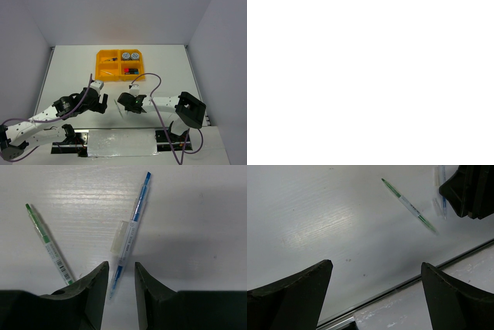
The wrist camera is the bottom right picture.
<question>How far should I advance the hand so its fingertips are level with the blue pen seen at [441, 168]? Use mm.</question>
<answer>Still 221 millimetres.</answer>
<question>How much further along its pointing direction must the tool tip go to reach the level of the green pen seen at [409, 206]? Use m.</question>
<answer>About 0.166 metres along the axis.</answer>
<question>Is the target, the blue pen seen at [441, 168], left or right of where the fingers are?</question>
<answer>Should be right.</answer>
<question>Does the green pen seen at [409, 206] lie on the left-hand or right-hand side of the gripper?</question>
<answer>Pretty sure it's right.</answer>
